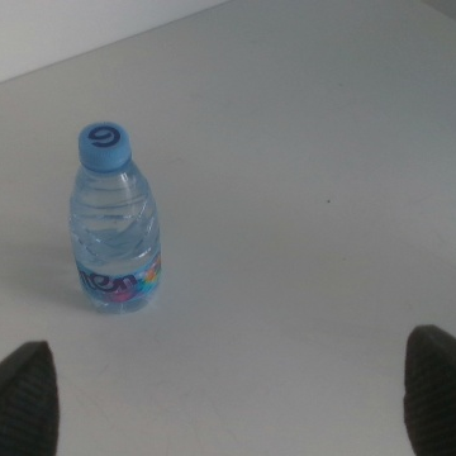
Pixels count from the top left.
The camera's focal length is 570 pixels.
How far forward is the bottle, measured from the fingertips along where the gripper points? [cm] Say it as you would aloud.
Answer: Twenty-seven centimetres.
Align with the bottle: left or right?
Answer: Left.
